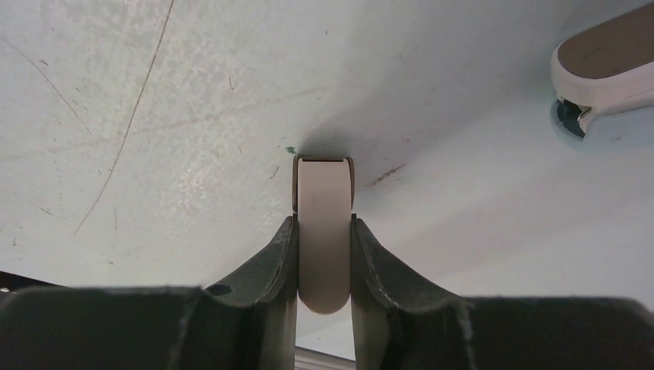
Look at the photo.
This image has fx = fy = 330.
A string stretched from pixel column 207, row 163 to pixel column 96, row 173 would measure 0.062 metres.
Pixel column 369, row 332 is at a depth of 0.081 metres.
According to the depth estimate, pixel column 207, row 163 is 0.165 metres from the camera.
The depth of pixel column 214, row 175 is 0.172 metres.
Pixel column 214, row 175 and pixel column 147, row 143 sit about 0.034 metres from each other.
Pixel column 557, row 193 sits 0.180 metres from the camera.
